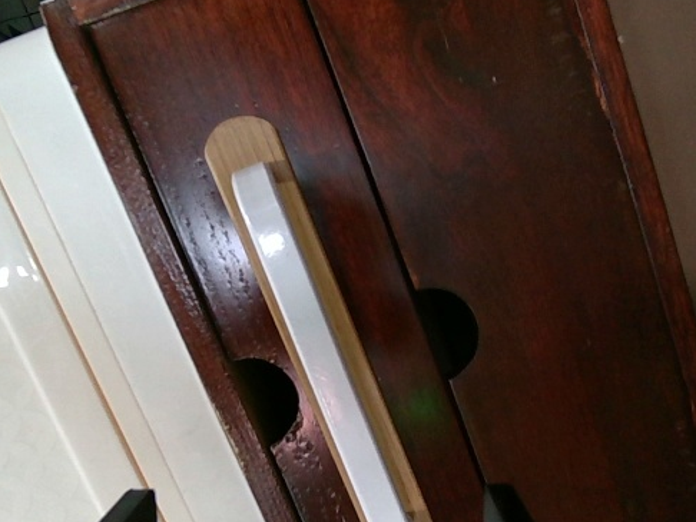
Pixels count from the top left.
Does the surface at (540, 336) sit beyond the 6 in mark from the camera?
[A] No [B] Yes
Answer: [B] Yes
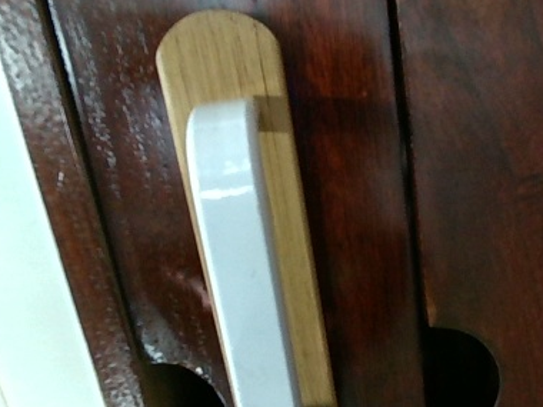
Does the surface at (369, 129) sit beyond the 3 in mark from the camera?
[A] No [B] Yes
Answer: [B] Yes
